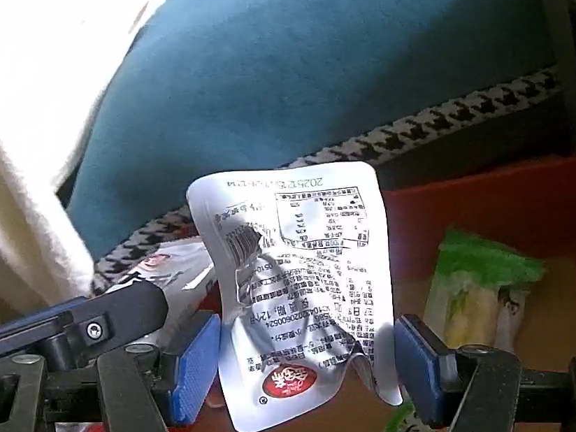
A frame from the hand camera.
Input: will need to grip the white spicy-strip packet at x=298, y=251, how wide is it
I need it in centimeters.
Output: 4.7 centimeters.
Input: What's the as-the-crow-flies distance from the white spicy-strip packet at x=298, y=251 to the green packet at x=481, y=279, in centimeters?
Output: 17.7 centimeters.
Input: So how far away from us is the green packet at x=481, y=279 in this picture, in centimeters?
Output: 28.7 centimeters.
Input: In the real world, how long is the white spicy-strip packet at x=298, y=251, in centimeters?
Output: 6.9 centimeters.
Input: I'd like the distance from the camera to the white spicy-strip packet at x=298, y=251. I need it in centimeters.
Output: 14.6 centimeters.
